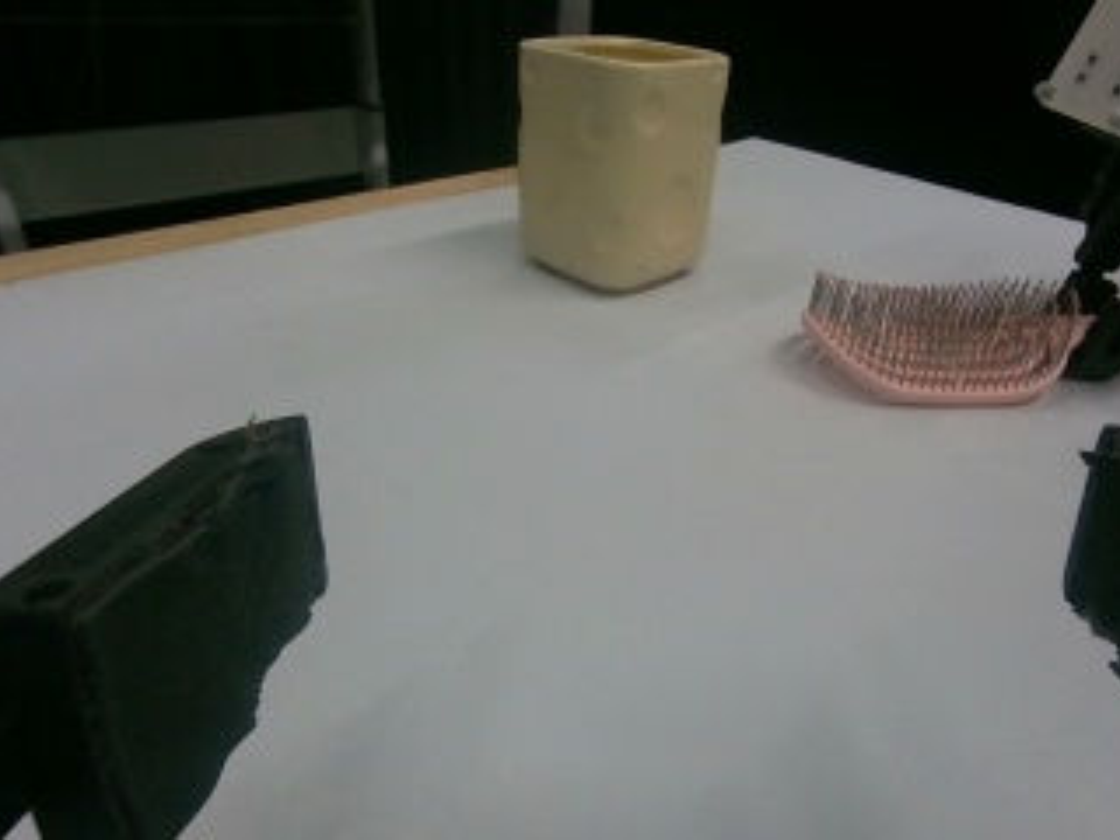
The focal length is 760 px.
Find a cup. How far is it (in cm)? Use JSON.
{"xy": [621, 96], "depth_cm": 33.2}
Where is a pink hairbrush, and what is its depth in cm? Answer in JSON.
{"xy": [936, 344], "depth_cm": 33.6}
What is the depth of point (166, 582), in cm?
6.4
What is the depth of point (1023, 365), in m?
0.330
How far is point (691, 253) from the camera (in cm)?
40.8
